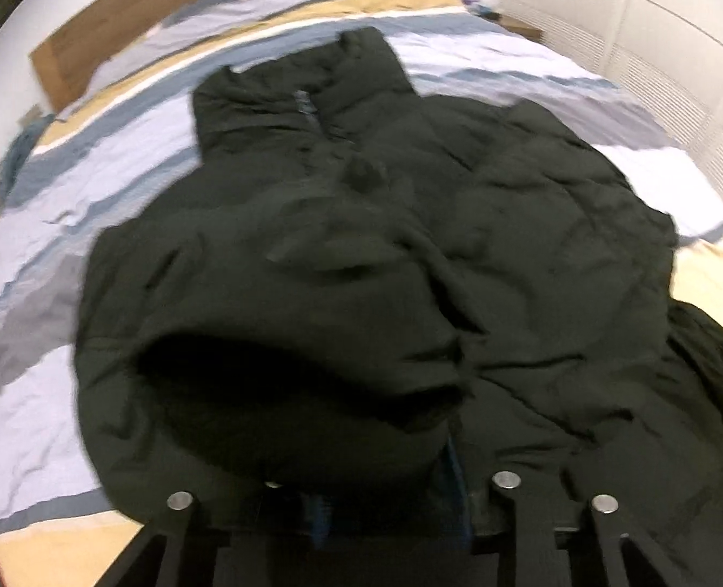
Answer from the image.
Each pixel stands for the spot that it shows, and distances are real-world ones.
What's the as-the-crow-flies distance from the spot at pixel [286, 77] to the spot at pixel [532, 507]? Approx. 46.8 cm.
If I'm looking through this camera, how far away is the spot at pixel [311, 156]? Approx. 30.8 cm.
What distance is the spot at pixel [504, 171] from the camera at? Approx. 22.0 cm.
I'm trying to figure out if the spot at pixel [174, 504] or the spot at pixel [286, 77] is closer to the camera. Which? The spot at pixel [174, 504].
If I'm looking through this camera, how far away is the spot at pixel [532, 507]? Approx. 5.5 cm.
Check if the spot at pixel [171, 159] is closer to camera than the spot at pixel [367, 146]. (Y/N) N.
What is the direct line distance between the spot at pixel [171, 159] and the spot at pixel [311, 156]? Approx. 27.5 cm.
